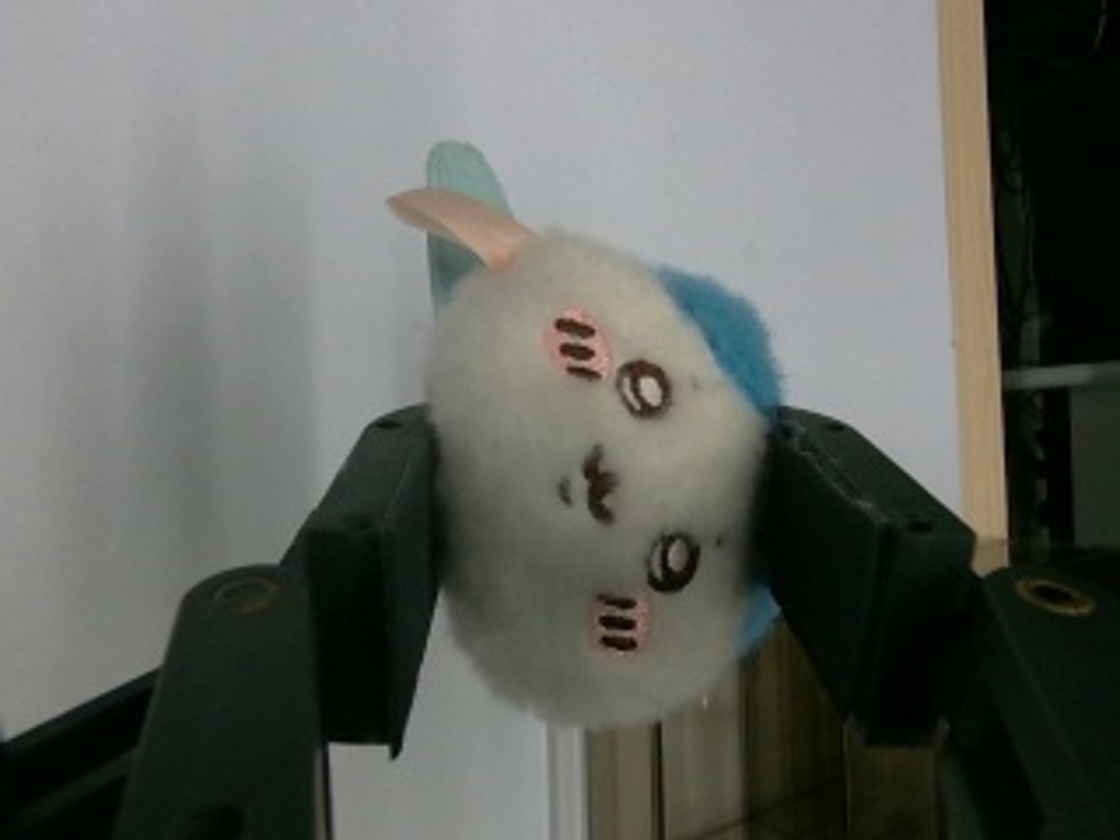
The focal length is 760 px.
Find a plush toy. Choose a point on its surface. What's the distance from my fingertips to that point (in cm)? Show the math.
Where the fingertips would meet: at (598, 463), depth ≈ 11.2 cm
Plush toy: at (603, 383), depth ≈ 7.7 cm
Ahead = object depth - fingertip depth = 7.7 - 11.2 = -3.5 cm
Right of the fingertips ≈ -0.2 cm
Down from the fingertips ≈ -1.0 cm
Total distance = sqrt(ahead^2 + right^2 + down^2) = sqrt((-3.5)^2 + (-0.2)^2 + (-1.0)^2) = 3.6 cm
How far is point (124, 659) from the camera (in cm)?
14.8
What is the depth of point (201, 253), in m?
0.160
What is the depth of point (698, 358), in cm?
8.3
